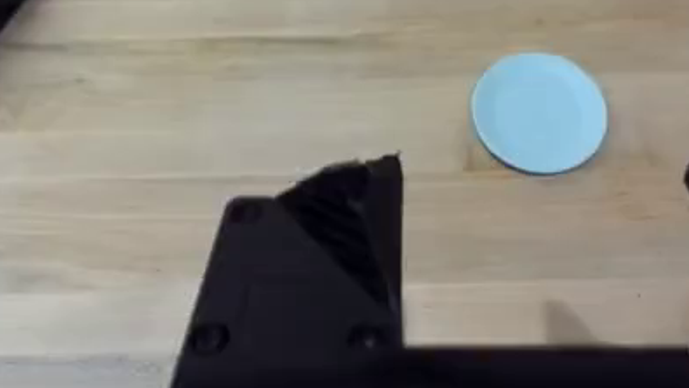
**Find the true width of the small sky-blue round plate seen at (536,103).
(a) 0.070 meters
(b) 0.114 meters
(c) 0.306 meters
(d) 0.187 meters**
b

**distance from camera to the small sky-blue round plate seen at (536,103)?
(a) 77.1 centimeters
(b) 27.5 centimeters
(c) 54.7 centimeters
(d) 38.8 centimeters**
c

